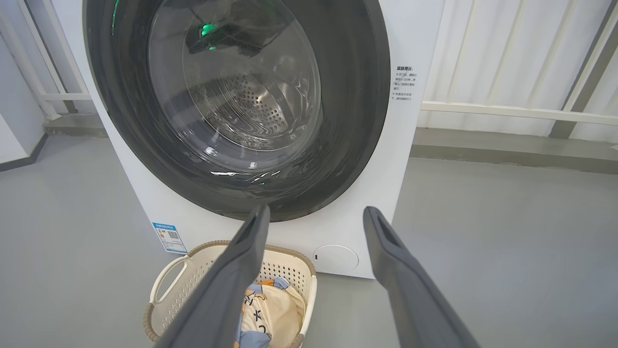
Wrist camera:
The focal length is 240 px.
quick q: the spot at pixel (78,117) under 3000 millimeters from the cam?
Yes.
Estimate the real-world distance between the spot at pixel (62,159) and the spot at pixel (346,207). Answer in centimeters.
~145.3 centimeters.
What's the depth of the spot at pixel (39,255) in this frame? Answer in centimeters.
~64.6 centimeters.
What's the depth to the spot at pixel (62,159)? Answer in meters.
~1.139 meters.
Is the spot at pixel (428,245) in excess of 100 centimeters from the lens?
No.
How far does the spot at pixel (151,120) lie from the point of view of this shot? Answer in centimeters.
~41.6 centimeters.
